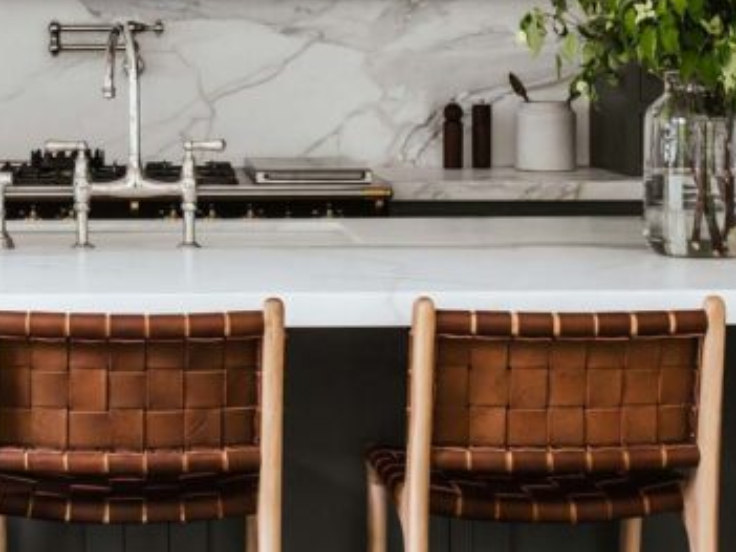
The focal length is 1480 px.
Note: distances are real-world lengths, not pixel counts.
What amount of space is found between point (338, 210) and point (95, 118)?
3.22ft

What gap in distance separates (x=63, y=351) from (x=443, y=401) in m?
0.51

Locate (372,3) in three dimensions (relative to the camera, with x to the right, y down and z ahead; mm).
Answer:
(15, -871, 4750)

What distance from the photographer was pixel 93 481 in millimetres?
1979

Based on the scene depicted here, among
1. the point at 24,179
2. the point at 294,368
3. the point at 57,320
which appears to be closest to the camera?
the point at 57,320

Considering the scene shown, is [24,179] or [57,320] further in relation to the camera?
[24,179]

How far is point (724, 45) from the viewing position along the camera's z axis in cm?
239

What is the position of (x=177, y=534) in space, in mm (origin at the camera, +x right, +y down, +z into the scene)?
(-313, 418, 2450)

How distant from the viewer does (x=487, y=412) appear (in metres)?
2.03

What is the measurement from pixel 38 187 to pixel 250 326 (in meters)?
2.13

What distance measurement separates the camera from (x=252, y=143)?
4751 mm

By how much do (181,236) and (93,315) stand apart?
87 cm

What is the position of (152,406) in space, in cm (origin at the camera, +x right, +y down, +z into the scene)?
(-28, 17, 193)

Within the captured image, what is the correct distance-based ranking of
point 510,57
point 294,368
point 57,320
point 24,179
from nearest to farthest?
point 57,320, point 294,368, point 24,179, point 510,57

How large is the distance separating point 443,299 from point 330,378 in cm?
37

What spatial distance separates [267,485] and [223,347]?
20 centimetres

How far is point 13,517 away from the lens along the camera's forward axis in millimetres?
2200

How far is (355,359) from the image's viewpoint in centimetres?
244

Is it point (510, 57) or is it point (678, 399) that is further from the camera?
point (510, 57)

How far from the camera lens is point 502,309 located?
2.09 m

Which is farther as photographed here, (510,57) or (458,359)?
(510,57)

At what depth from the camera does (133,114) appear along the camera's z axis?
298cm

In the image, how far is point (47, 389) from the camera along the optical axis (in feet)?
6.26
